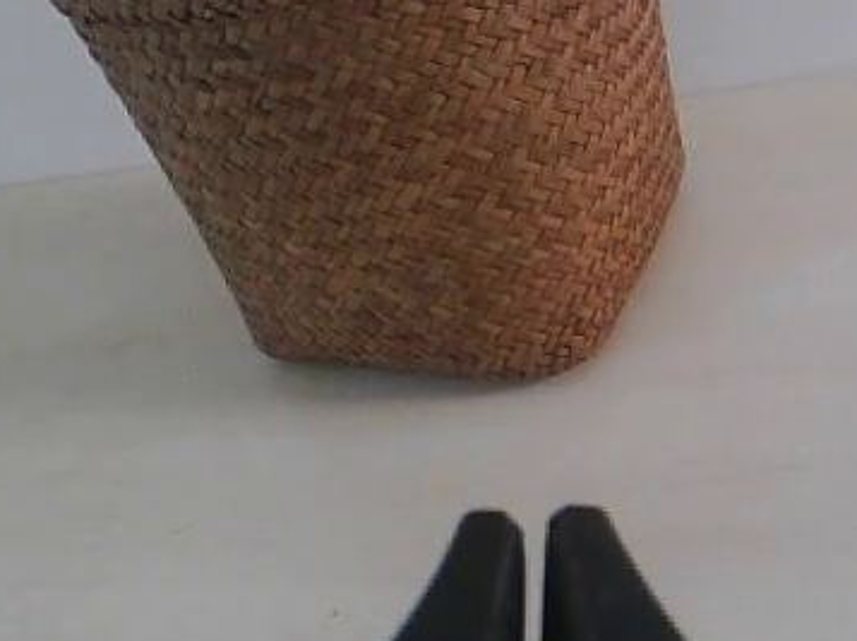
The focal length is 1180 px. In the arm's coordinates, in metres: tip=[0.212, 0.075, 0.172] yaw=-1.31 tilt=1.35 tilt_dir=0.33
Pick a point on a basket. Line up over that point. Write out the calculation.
Basket: pixel (354, 66)
Where the gripper would land: below the picture
Gap right in the picture: about -0.069 m
Gap up in the picture: about 0.265 m
Picture right, in the arm's axes = (cos(yaw), sin(yaw)) = (cos(-1.31), sin(-1.31)) = (0.258, -0.966)
Picture up, in the arm's axes = (-sin(yaw), cos(yaw)) = (0.966, 0.258)
Move = gap right * picture right + gap up * picture up = -0.069 * (0.258, -0.966) + 0.265 * (0.966, 0.258) = (0.238, 0.135) m
New position = tip + move = (0.212, 0.075) + (0.238, 0.135) = (0.450, 0.210) m
Distance to move = sqrt(0.238^2 + 0.135^2) = 0.274 m
Lined up already (within 0.02 m)? 0.274 >= 0.02, so no
